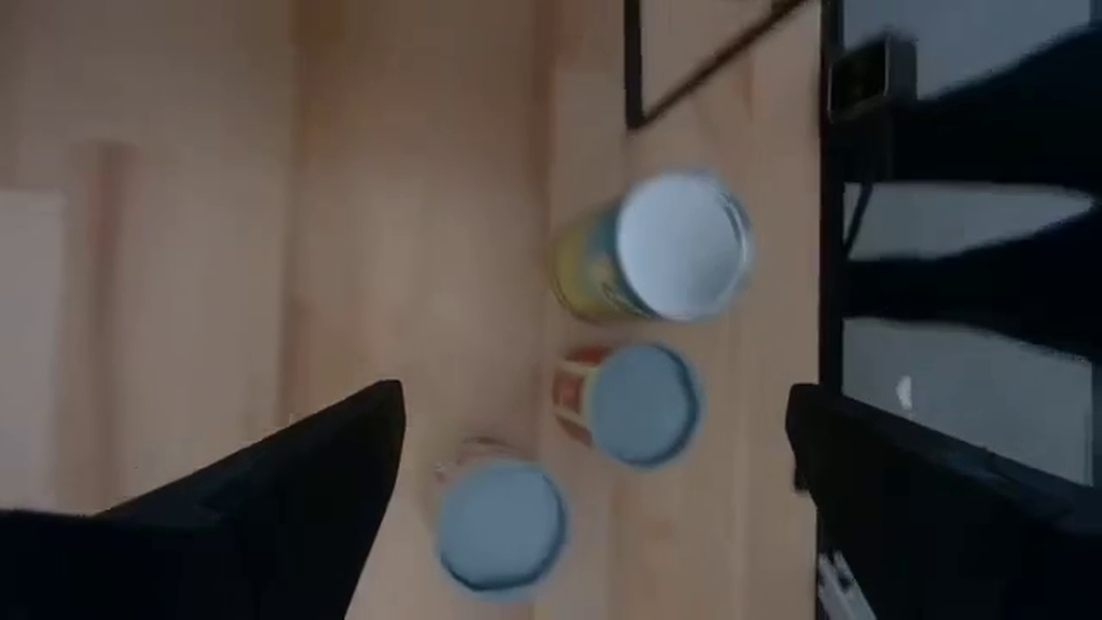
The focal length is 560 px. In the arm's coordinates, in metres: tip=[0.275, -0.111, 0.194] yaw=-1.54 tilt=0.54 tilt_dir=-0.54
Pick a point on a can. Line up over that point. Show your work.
Can: at (651, 260)
Spot straight below the gripper: (459, 385)
Offset right in the image ≈ 0.067 m
Offset up in the image ≈ 0.055 m
Image right, in the arm's axes = (cos(yaw), sin(yaw)) = (cos(-1.54), sin(-1.54)) = (0.031, -1.000)
Image up, in the arm's axes = (-sin(yaw), cos(yaw)) = (1.000, 0.031)
Move = offset right · image right + offset up · image up = 0.067 · (0.031, -1.000) + 0.055 · (1.000, 0.031) = (0.057, -0.065) m
Target = tip + move = (0.275, -0.111) + (0.057, -0.065) = (0.332, -0.176) m
Distance to move = √(0.057² + (-0.065)²) = 0.086 m
Lined up to begin with (within 0.02 m)? 0.086 ≥ 0.02, so no
